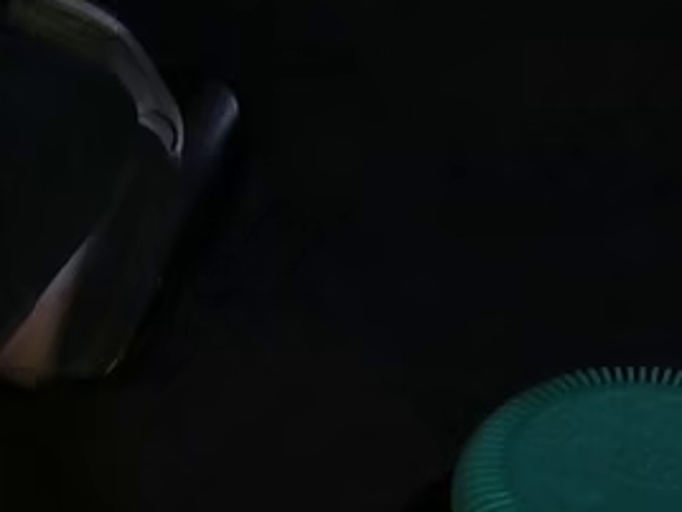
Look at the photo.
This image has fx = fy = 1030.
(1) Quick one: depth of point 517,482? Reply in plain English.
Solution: Depth: 72mm.
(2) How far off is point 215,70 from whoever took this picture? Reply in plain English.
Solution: That's 552mm.
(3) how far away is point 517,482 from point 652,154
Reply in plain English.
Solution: I get 531mm.
